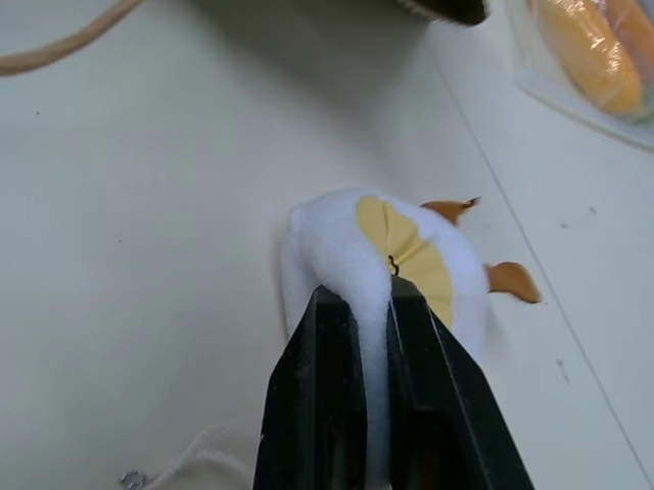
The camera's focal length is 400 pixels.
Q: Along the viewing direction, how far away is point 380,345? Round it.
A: 7 cm
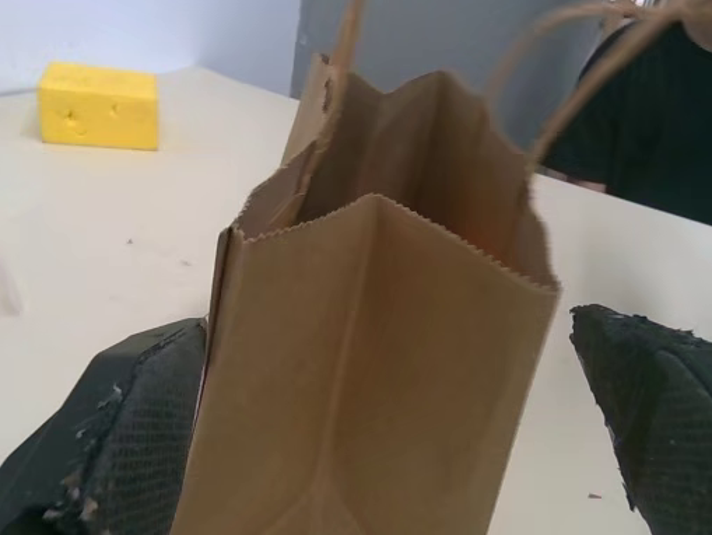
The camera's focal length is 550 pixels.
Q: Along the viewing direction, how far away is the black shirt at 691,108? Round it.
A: 88 cm
